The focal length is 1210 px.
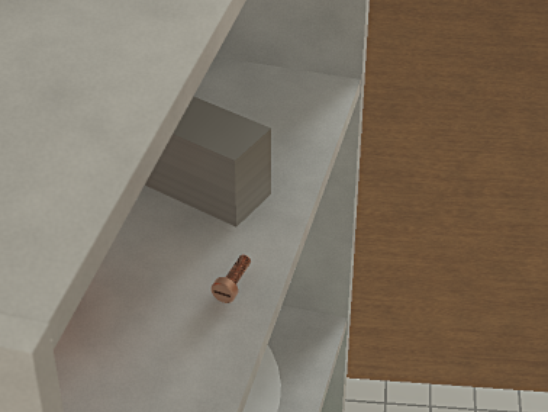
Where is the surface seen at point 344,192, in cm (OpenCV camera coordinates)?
(4.1, -0.8, 70.9)

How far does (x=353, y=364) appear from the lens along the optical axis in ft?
7.216

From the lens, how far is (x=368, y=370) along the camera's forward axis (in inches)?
86.17

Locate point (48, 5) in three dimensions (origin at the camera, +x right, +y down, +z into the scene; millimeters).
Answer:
(-67, -60, 362)

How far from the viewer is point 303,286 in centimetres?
76.7

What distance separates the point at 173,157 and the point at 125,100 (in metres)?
0.237

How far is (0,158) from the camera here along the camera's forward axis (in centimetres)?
30.6

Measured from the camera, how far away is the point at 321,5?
0.631 metres

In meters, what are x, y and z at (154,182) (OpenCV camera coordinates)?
(-0.057, -0.011, 0.580)

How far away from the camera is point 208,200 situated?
0.565 metres

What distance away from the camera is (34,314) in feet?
0.870

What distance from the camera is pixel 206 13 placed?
359mm

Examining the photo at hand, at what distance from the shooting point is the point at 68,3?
0.363 meters
